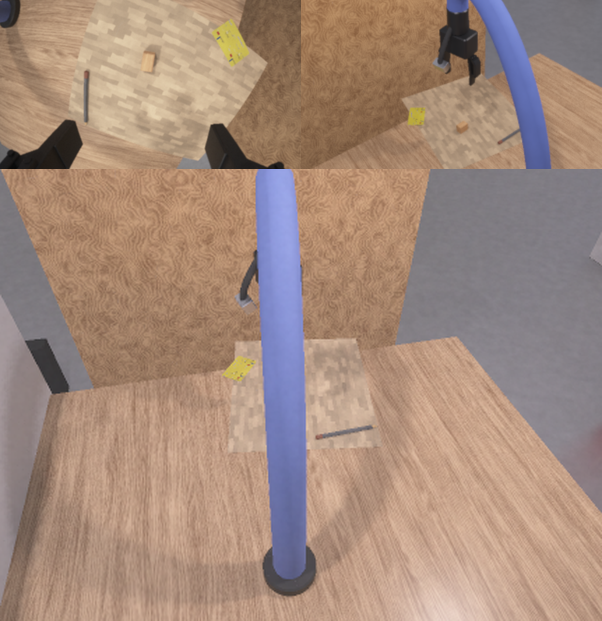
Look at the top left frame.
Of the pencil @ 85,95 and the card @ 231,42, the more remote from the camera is the pencil.
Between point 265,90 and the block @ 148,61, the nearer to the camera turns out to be the block @ 148,61.
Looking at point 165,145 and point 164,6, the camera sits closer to point 164,6.
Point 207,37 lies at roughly 257 mm from the camera.
